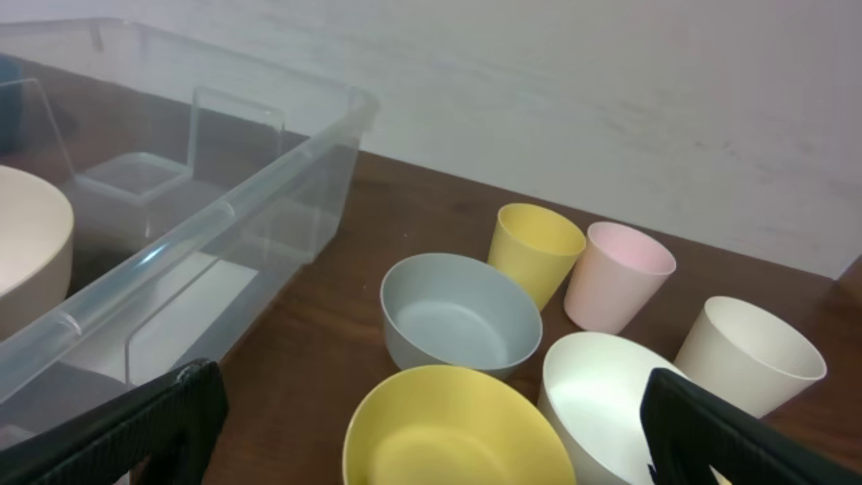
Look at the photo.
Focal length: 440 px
the pink cup at [624, 268] offset left or right of the fingertips: Right by 6.0 inches.
required lateral move for the grey bowl at [462, 318]: Right.
claw alignment to the yellow bowl at [445, 430]: Right by 0.4 inches, down by 5.8 inches.
Euclidean distance to the yellow cup at [519, 260] from fingertips: 10.3 inches.
forward reach from the fingertips to the pink cup at [624, 268]: 9.1 inches.
tool tip to the grey bowl at [462, 318] along axis: 9.2 inches.
